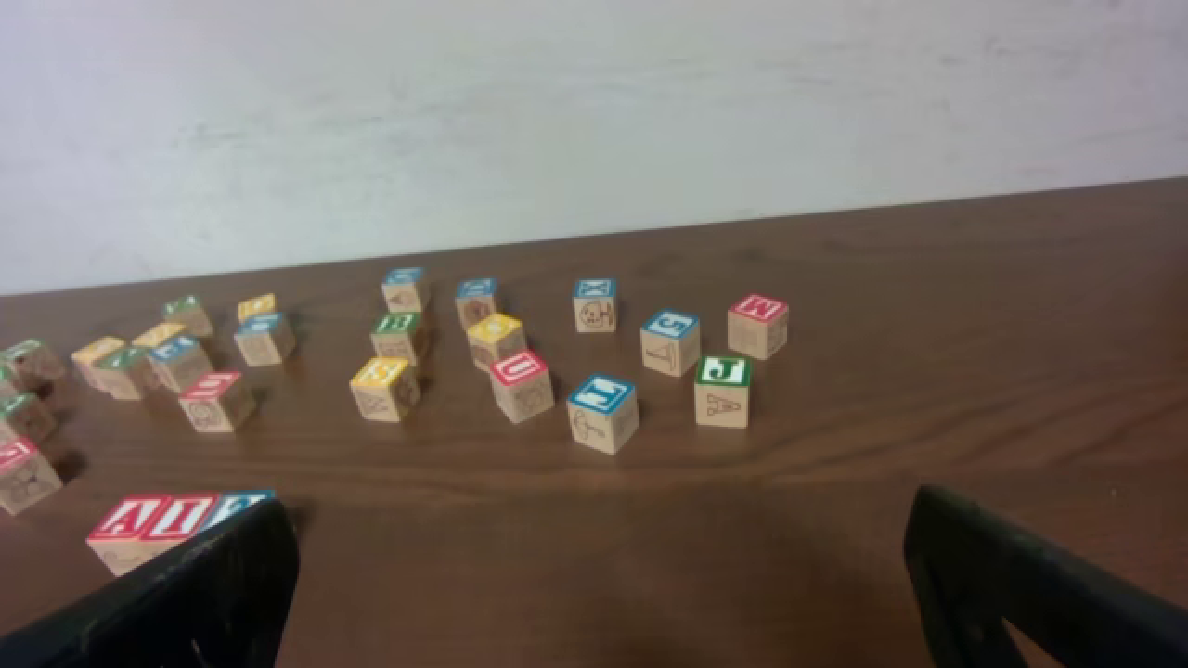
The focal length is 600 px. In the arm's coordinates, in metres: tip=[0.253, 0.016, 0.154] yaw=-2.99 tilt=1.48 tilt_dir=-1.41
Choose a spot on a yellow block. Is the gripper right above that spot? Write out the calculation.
Yellow block: at (381, 372)
Going straight down, the gripper lands: below the picture
Error right in the picture ≈ -0.152 m
Error up in the picture ≈ 0.262 m
Picture right, in the arm's axes = (cos(yaw), sin(yaw)) = (cos(-2.99), sin(-2.99)) = (-0.989, -0.151)
Picture up, in the arm's axes = (-sin(yaw), cos(yaw)) = (0.151, -0.989)
Move = error right · picture right + error up · picture up = -0.152 · (-0.989, -0.151) + 0.262 · (0.151, -0.989) = (0.190, -0.236) m
Target = tip + move = (0.253, 0.016) + (0.190, -0.236) = (0.443, -0.220) m
Length of the move = √(0.190² + (-0.236)²) = 0.303 m
Lined up (within 0.02 m)? 0.303 ≥ 0.02, so no
